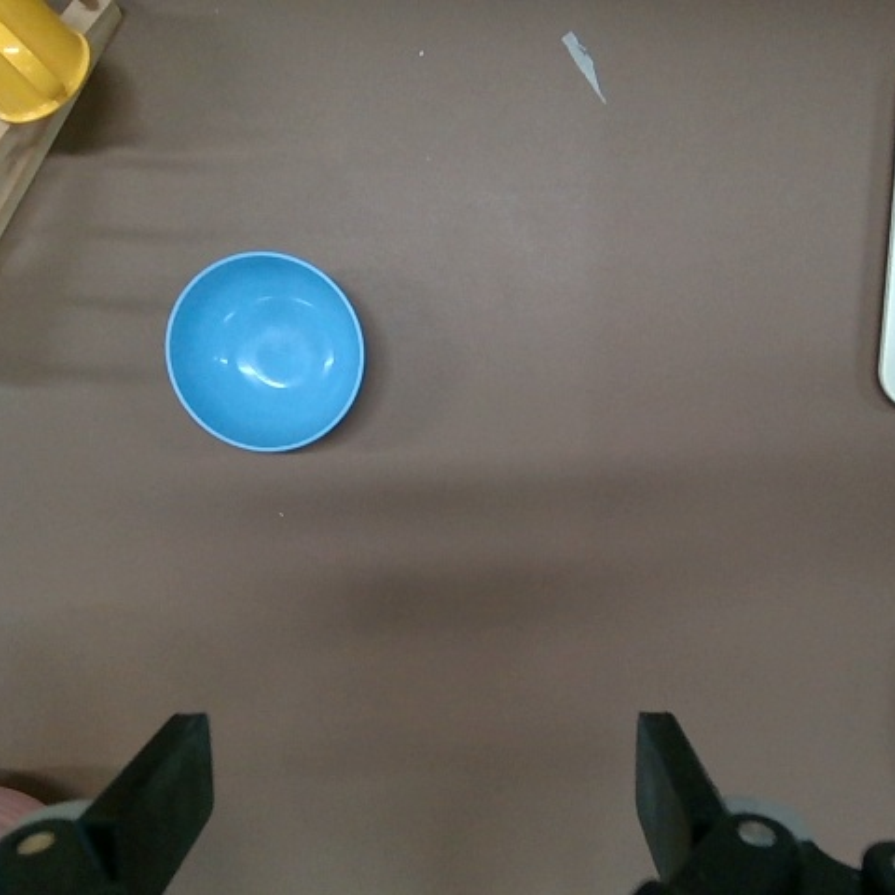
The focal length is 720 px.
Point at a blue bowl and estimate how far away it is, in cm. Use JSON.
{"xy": [265, 353], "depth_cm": 53.2}
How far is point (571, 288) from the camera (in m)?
0.539
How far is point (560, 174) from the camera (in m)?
0.527
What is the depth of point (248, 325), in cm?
52.4
